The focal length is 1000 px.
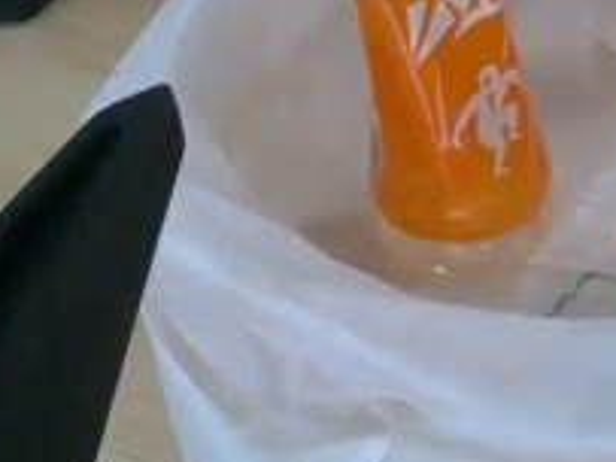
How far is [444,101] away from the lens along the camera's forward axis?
32.9 cm

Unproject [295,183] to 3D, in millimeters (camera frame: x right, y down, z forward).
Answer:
(-4, -19, 400)

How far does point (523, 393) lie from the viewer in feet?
0.909

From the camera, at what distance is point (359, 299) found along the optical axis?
11.98 inches

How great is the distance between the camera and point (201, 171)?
1.111ft

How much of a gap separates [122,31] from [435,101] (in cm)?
33.5

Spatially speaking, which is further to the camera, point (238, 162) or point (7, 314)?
point (238, 162)

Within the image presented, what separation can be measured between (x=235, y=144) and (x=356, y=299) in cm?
9.2

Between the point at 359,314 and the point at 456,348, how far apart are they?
0.102 feet

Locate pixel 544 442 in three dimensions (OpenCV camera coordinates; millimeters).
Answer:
(64, 58, 268)

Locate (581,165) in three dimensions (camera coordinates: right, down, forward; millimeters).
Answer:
(117, -28, 413)

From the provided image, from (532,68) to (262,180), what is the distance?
0.159 m

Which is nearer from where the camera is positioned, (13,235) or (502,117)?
(13,235)

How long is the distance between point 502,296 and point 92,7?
401 millimetres

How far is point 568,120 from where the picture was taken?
0.443 metres

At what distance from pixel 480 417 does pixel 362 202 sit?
158mm

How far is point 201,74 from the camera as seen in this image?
351 millimetres

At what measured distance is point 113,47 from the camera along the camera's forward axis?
601 millimetres

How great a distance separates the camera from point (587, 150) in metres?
0.423

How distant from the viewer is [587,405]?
272 mm
